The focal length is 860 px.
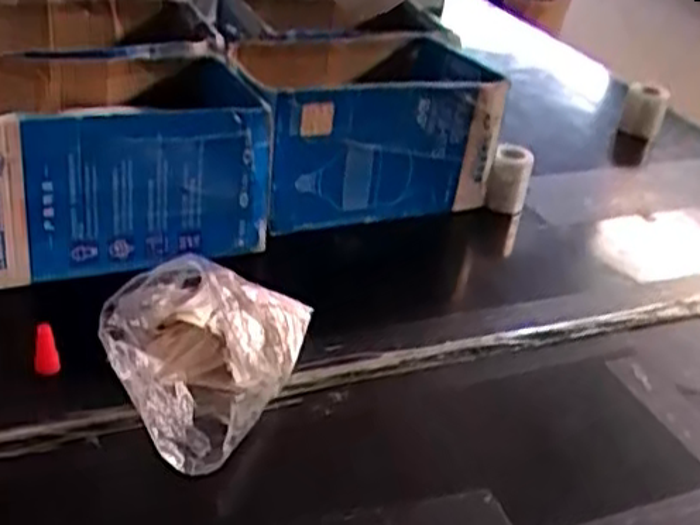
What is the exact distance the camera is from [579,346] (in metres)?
0.791

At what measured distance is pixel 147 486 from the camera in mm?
593

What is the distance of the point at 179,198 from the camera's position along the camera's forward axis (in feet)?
2.597

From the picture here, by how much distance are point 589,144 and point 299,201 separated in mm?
760

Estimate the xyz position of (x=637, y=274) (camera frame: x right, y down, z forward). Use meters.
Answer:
(0.308, 0.013, 0.920)

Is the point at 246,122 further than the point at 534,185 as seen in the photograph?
No

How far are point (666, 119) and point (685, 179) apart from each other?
7.72 inches

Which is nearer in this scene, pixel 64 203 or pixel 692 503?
pixel 692 503

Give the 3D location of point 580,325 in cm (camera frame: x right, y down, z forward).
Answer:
(22.1, 6.0, 82.4)

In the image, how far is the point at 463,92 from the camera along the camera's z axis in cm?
93.3

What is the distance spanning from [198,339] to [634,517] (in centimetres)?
35.6

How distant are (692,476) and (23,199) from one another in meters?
0.592

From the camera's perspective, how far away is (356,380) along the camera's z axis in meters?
0.716

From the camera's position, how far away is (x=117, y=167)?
0.800m

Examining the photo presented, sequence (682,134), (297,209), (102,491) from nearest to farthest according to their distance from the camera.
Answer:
(102,491) → (297,209) → (682,134)

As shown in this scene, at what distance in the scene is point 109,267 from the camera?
2.685 ft

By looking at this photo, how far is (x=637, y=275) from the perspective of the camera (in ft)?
3.019

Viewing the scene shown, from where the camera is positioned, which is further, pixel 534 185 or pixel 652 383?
pixel 534 185

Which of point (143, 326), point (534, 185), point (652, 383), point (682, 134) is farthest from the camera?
point (682, 134)

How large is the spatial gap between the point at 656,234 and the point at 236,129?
0.529 meters

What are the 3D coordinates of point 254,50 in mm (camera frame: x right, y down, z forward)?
(-108, -241, 975)

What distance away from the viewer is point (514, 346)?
30.86 inches

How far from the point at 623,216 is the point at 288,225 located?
436 millimetres
